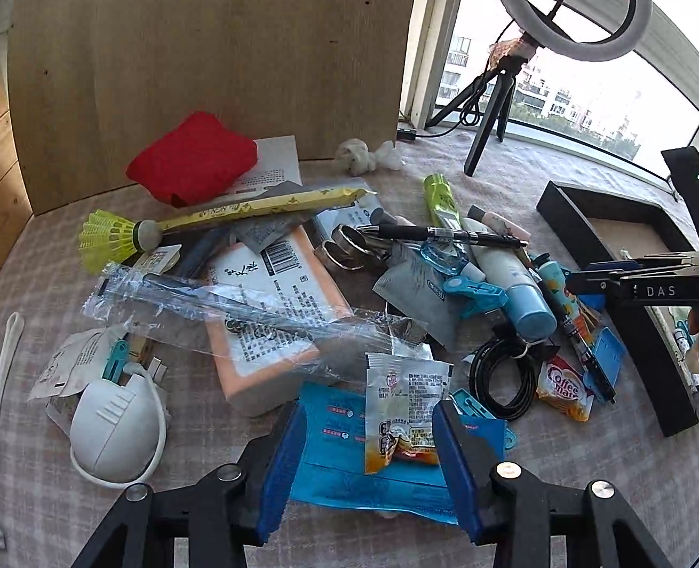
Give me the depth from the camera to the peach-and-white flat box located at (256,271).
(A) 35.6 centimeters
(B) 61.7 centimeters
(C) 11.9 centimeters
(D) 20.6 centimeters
D
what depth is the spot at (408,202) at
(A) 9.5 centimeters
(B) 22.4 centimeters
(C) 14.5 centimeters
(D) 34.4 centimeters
D
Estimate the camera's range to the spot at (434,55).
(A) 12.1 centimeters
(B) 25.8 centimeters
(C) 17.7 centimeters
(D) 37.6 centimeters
D
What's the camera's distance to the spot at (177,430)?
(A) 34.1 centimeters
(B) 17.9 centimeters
B
